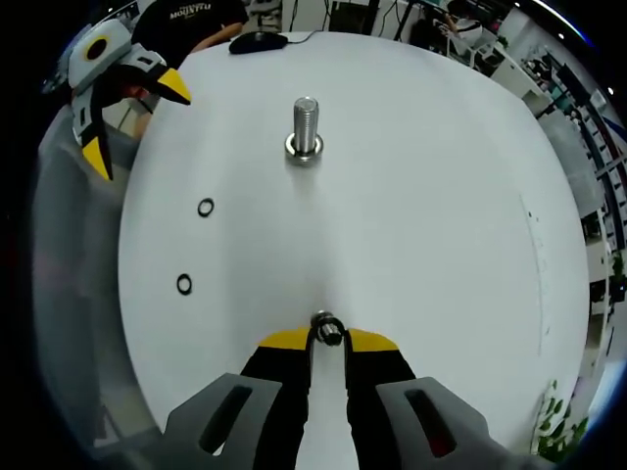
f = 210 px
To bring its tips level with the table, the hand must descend 1.3 inches.
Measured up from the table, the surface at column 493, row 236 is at 0.0 inches.
